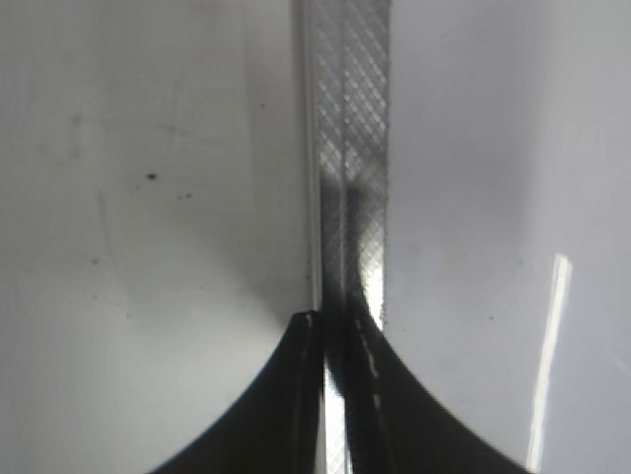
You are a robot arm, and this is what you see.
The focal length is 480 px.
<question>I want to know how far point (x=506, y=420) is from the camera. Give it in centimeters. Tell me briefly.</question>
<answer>Point (x=506, y=420) is at a depth of 14.3 cm.</answer>
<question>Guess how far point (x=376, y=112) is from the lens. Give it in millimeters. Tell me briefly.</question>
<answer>From the lens, point (x=376, y=112) is about 102 mm away.</answer>
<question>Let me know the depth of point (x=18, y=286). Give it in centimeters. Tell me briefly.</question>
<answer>Measured from the camera, point (x=18, y=286) is 11.1 cm away.</answer>
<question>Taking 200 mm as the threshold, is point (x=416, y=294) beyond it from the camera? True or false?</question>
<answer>false</answer>
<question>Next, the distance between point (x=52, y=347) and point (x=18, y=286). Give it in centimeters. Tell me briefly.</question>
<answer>As the crow flies, point (x=52, y=347) to point (x=18, y=286) is 1.7 cm.</answer>
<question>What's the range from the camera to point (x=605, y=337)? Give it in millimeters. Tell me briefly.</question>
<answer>From the lens, point (x=605, y=337) is about 139 mm away.</answer>
